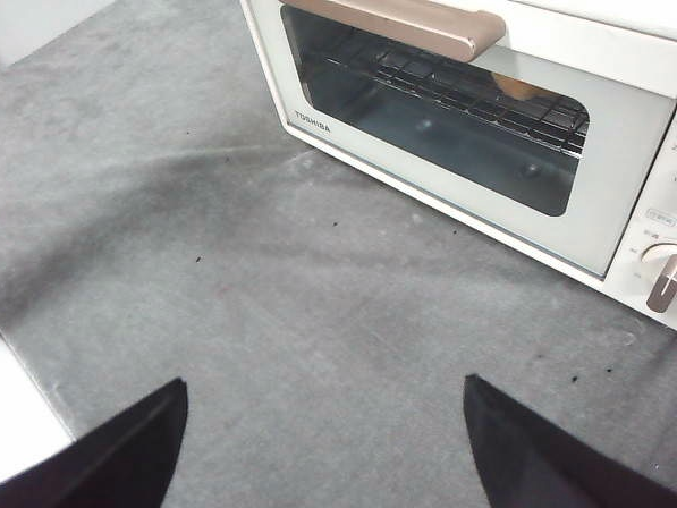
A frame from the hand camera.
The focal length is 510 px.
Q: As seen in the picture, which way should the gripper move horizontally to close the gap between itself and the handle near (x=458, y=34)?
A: right
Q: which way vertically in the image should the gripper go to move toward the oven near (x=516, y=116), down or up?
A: up
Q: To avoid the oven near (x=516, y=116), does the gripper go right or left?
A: left
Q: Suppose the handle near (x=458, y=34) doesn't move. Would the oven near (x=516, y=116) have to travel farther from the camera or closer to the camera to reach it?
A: closer
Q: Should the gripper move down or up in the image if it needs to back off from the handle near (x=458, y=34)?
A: down
